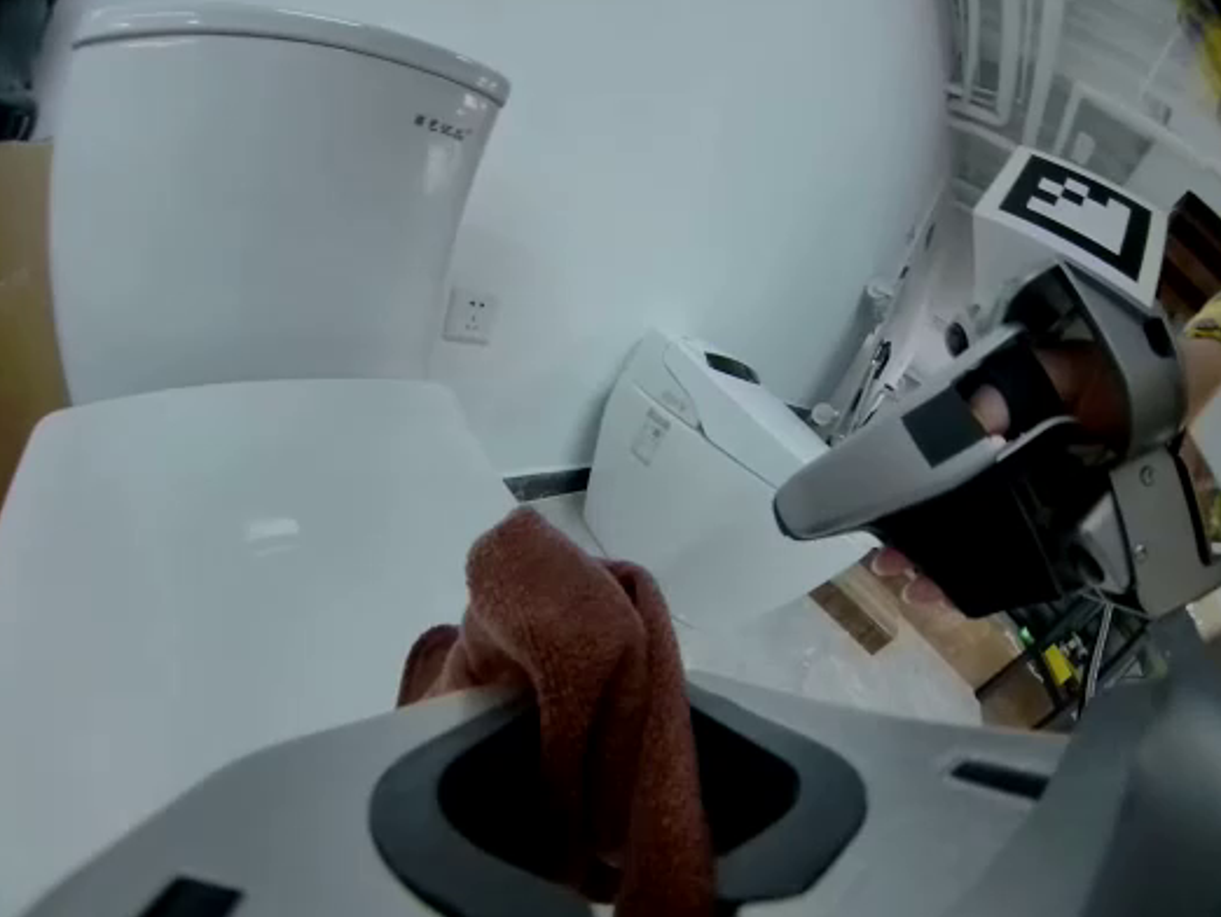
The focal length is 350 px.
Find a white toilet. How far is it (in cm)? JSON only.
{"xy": [695, 450], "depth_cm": 63.2}
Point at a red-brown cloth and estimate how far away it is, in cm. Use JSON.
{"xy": [571, 623], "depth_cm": 7.9}
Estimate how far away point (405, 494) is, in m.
0.21
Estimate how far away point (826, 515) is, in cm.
11.4
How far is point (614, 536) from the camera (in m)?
0.86
